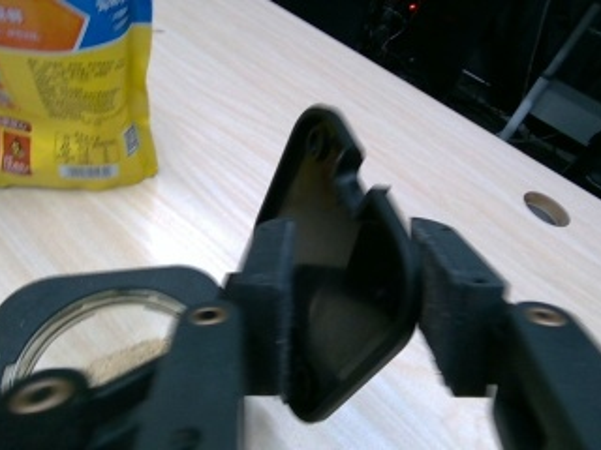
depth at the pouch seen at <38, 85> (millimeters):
221
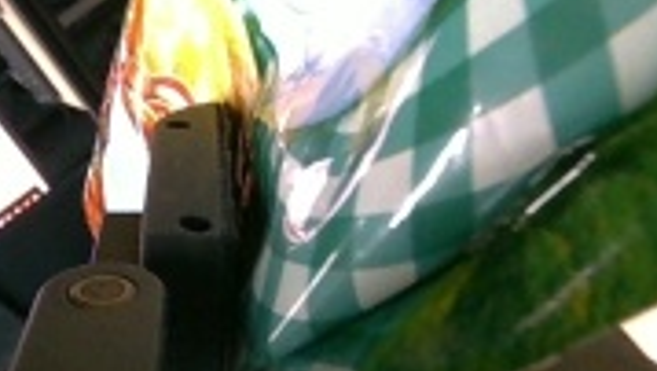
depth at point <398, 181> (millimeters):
71
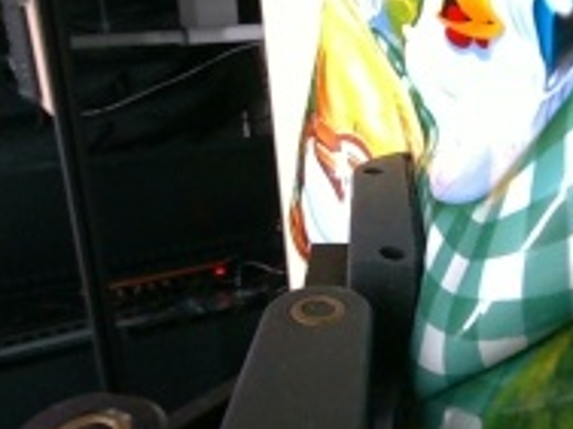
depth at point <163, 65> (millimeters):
1842
